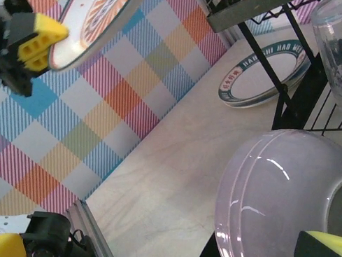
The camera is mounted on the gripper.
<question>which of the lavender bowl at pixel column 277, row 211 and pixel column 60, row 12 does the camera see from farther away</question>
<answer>Pixel column 60, row 12</answer>
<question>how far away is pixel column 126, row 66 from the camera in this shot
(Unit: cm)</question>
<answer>82 centimetres</answer>
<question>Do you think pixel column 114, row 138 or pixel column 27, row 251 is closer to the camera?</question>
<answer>Pixel column 27, row 251</answer>
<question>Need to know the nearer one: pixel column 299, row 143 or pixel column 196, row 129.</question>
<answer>Pixel column 299, row 143</answer>
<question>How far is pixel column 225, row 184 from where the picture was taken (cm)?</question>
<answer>23 centimetres</answer>
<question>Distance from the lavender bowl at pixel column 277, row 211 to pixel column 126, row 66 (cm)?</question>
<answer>71 centimetres</answer>
